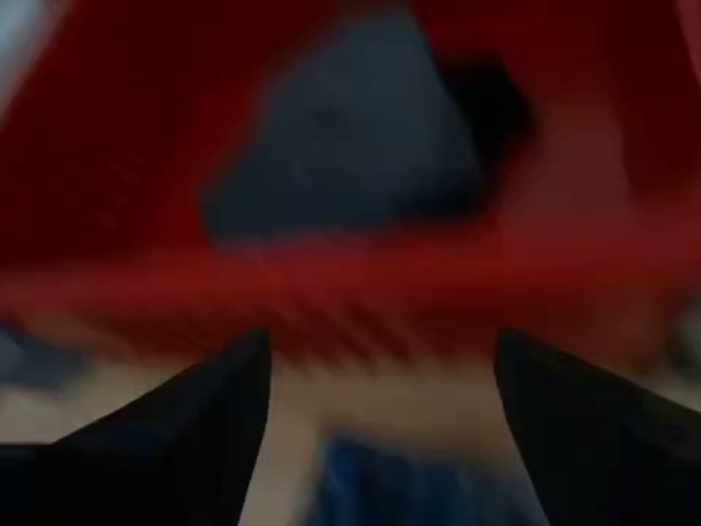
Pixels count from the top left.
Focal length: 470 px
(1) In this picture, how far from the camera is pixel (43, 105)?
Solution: Somewhere near 19.1 inches.
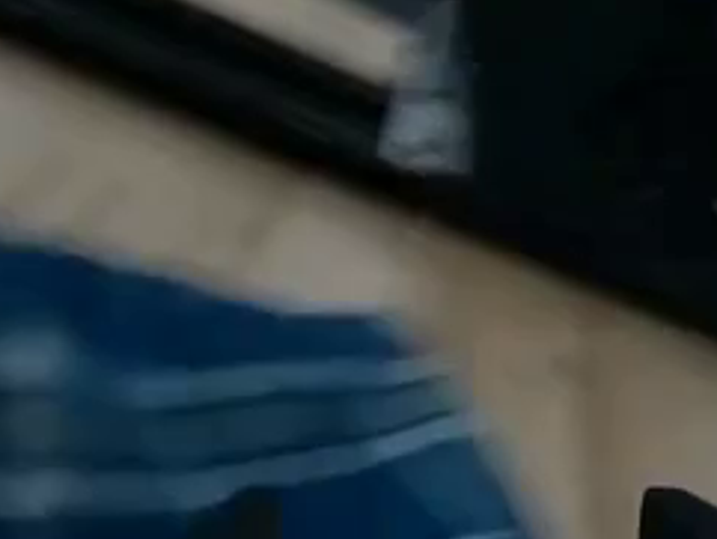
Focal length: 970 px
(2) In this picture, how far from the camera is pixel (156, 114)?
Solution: Somewhere near 16.6 inches.
